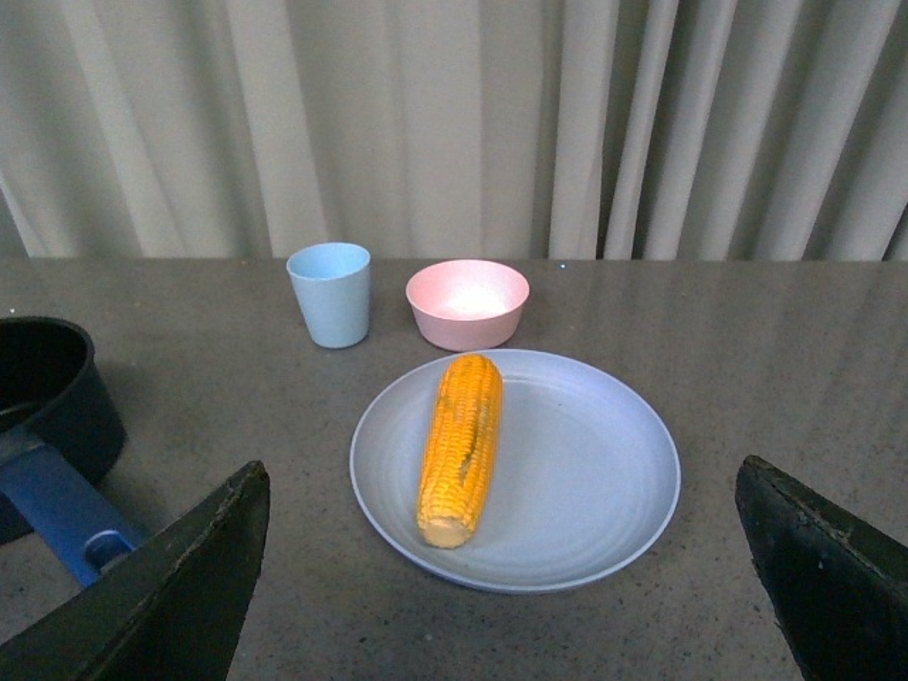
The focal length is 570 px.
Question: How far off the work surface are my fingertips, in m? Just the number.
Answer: 0.231

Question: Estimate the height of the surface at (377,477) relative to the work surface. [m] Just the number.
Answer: 0.015

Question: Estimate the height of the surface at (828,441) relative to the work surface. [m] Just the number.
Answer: 0.000

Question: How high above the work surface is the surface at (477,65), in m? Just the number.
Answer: 0.229

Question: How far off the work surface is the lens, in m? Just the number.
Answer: 0.305

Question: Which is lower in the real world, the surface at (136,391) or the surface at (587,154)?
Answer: surface at (136,391)

